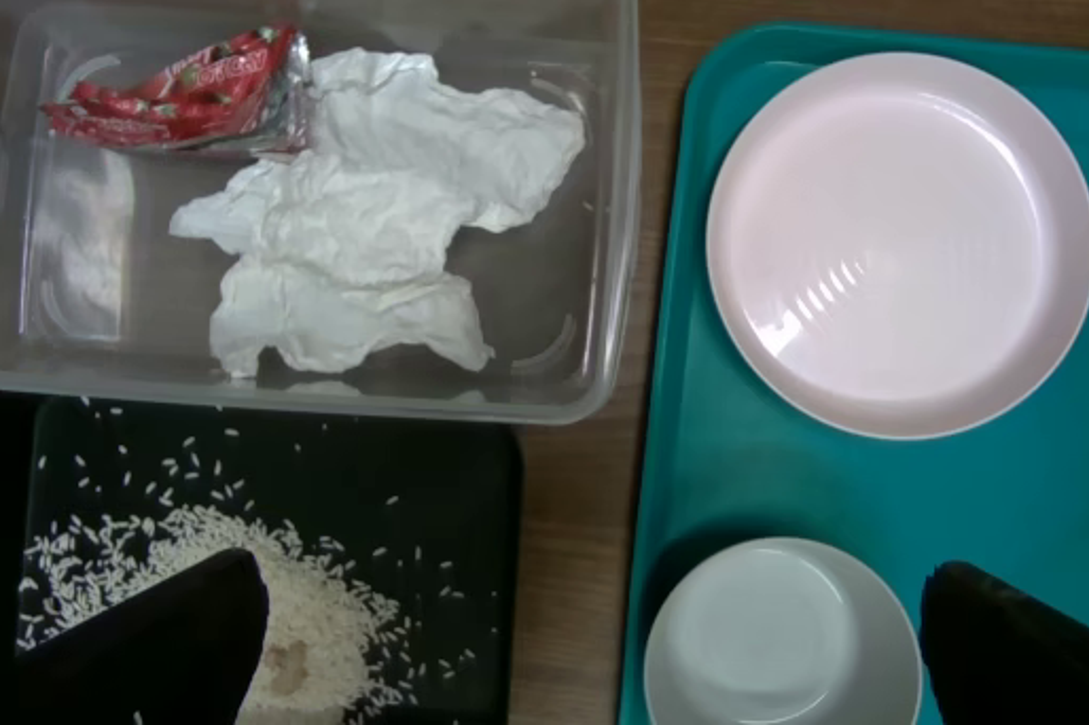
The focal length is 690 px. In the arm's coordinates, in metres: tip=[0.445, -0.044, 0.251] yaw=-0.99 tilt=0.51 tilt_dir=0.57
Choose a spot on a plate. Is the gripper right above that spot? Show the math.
Plate: at (903, 213)
Spot straight below the gripper: (593, 439)
Offset right in the picture ≈ 0.157 m
Offset up in the picture ≈ 0.115 m
Picture right, in the arm's axes = (cos(yaw), sin(yaw)) = (cos(-0.99), sin(-0.99)) = (0.549, -0.836)
Picture up, in the arm's axes = (-sin(yaw), cos(yaw)) = (0.836, 0.549)
Move = offset right * picture right + offset up * picture up = 0.157 * (0.549, -0.836) + 0.115 * (0.836, 0.549) = (0.182, -0.068) m
Goal = tip + move = (0.445, -0.044) + (0.182, -0.068) = (0.627, -0.112) m
Length of the move = sqrt(0.182^2 + (-0.068)^2) = 0.194 m
Lined up (within 0.02 m)? 0.194 >= 0.02, so no
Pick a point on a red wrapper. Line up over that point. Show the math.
Red wrapper: at (217, 107)
Spot straight below the gripper: (593, 439)
Offset right in the picture ≈ -0.176 m
Offset up in the picture ≈ 0.155 m
Picture right, in the arm's axes = (cos(yaw), sin(yaw)) = (cos(-0.99), sin(-0.99)) = (0.549, -0.836)
Picture up, in the arm's axes = (-sin(yaw), cos(yaw)) = (0.836, 0.549)
Move = offset right * picture right + offset up * picture up = -0.176 * (0.549, -0.836) + 0.155 * (0.836, 0.549) = (0.033, 0.232) m
Goal = tip + move = (0.445, -0.044) + (0.033, 0.232) = (0.478, 0.188) m
Length of the move = sqrt(0.033^2 + 0.232^2) = 0.234 m
Already lined up (within 0.02 m)? 0.234 >= 0.02, so no
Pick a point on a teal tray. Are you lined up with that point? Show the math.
Teal tray: at (992, 499)
Spot straight below the gripper: (593, 439)
Offset right in the picture ≈ 0.202 m
Offset up in the picture ≈ -0.029 m
Picture right, in the arm's axes = (cos(yaw), sin(yaw)) = (cos(-0.99), sin(-0.99)) = (0.549, -0.836)
Picture up, in the arm's axes = (-sin(yaw), cos(yaw)) = (0.836, 0.549)
Move = offset right * picture right + offset up * picture up = 0.202 * (0.549, -0.836) + (-0.029) * (0.836, 0.549) = (0.087, -0.185) m
Goal = tip + move = (0.445, -0.044) + (0.087, -0.185) = (0.532, -0.229) m
Length of the move = sqrt(0.087^2 + (-0.185)^2) = 0.204 m
Lined up (within 0.02 m)? 0.204 >= 0.02, so no
